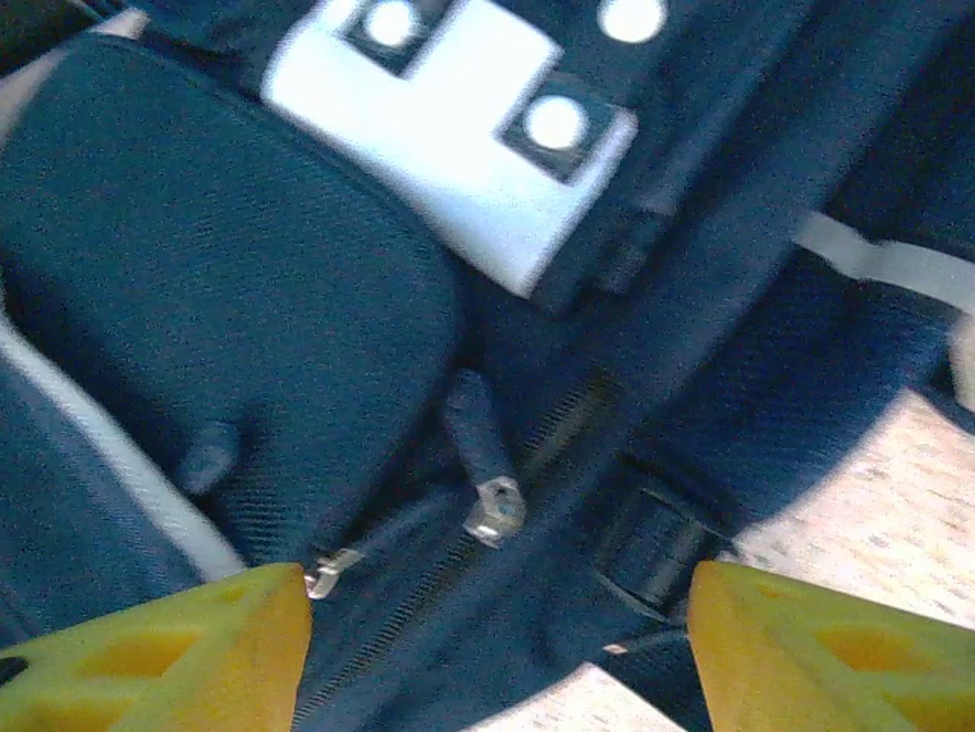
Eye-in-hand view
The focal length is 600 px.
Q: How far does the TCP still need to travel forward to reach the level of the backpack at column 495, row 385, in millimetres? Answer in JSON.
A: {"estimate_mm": 74}
